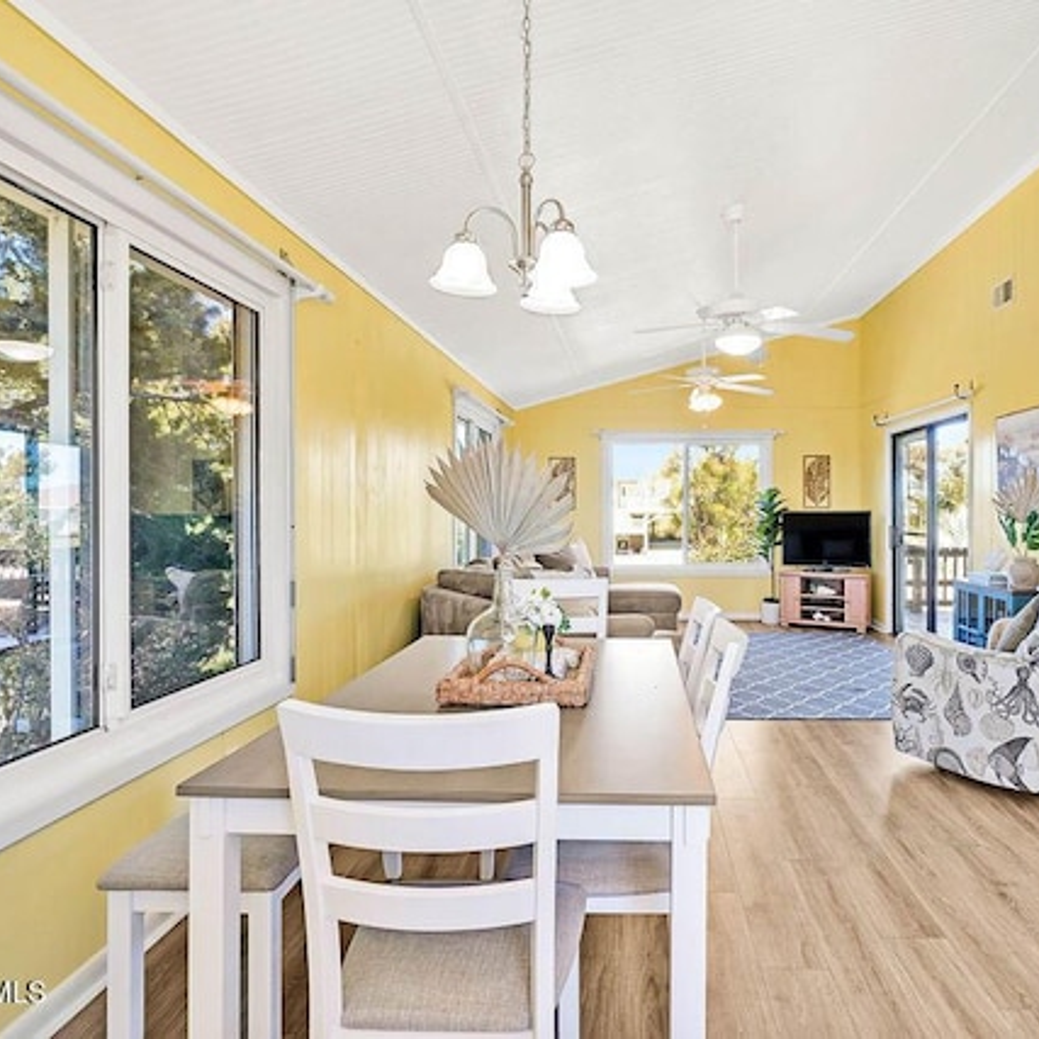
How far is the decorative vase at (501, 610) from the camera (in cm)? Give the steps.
Opposite edges: (515, 559), (473, 664)
Physical span ≈ 31.2 cm
Apparent span = √((515 − 473)² + (664 − 559)²) = 113 px
Focal length ≈ 740 px
Depth = focal length × physical span / apparent span = 740 × 31.2 / 113 = 204.3 cm
